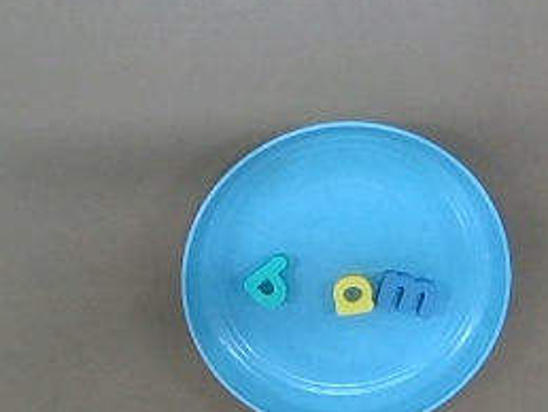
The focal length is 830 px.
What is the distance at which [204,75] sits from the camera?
49.2cm

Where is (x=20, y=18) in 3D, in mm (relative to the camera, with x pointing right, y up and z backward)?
(-147, 110, -486)

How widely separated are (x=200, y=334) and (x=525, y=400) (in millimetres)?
218

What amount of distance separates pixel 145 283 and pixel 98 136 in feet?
0.314

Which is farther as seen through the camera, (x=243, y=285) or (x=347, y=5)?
(x=243, y=285)

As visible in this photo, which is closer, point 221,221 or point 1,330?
point 221,221

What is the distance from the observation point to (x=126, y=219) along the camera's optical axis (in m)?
0.515

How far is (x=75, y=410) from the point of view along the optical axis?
1.796 ft

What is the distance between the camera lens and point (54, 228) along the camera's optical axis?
0.518m

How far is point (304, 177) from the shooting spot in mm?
500

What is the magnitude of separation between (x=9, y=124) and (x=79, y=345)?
0.145 metres

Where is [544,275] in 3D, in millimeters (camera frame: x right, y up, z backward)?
(173, -44, -516)

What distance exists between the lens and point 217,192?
48.3 cm

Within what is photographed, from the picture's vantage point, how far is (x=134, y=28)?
486mm

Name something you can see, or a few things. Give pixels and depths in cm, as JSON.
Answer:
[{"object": "blue plate", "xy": [347, 185], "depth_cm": 50.1}]

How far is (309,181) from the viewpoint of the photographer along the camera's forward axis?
1.642ft

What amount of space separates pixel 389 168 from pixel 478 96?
0.070 meters

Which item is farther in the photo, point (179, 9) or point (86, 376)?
point (86, 376)
